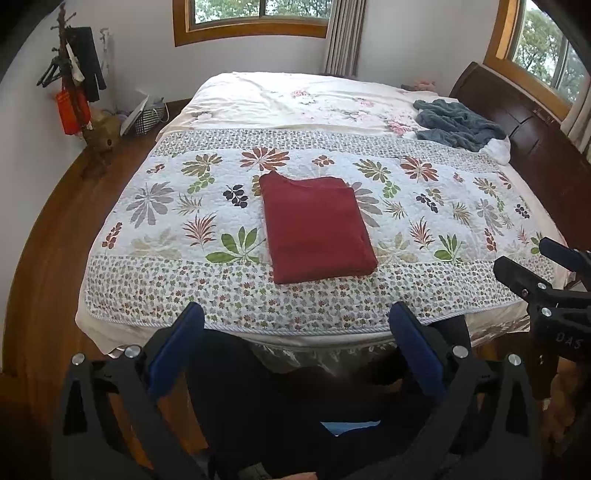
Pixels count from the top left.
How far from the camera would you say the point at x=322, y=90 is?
I'd say 47.0 inches.
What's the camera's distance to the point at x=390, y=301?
Estimated at 18.4 inches.
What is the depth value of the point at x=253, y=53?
The camera is 59.7 inches from the point at x=253, y=53.
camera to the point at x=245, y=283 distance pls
I'd estimate 18.1 inches.
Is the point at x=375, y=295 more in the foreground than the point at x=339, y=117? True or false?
true
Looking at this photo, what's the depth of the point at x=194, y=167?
26.4 inches.
